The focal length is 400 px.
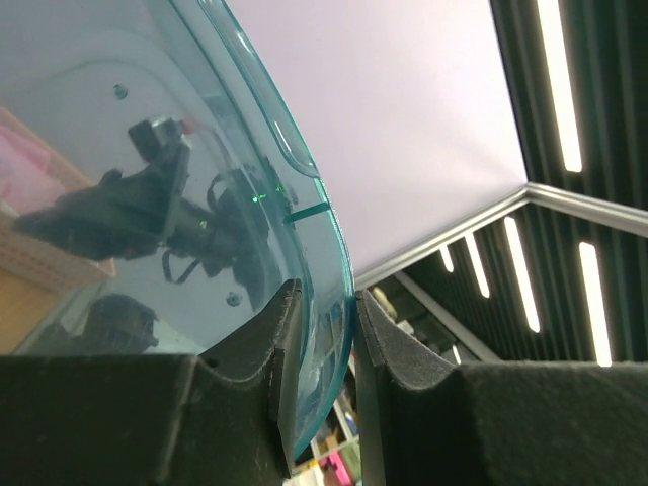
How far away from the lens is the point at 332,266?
0.437ft

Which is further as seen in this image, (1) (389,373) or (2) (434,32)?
(2) (434,32)

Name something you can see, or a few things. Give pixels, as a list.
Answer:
- container (153,152)

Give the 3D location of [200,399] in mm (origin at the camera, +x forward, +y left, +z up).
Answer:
(43, 14, -17)

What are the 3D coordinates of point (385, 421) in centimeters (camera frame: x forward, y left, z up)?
(6.7, -0.9, -3.0)

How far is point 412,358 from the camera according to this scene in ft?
0.27

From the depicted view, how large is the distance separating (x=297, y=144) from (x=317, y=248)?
0.115ft

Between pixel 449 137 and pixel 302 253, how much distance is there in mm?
775

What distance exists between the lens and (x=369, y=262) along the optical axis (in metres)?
0.84

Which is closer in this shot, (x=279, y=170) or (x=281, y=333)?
(x=281, y=333)

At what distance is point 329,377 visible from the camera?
13.6 cm

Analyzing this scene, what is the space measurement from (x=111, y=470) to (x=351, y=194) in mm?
765

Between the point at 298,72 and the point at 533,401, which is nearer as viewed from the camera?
the point at 533,401

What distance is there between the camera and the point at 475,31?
0.78 metres

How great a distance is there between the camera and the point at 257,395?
2.56 inches

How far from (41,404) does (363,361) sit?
81mm

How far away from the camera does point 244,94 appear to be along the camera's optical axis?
0.12 meters

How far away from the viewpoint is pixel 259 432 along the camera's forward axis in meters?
0.07
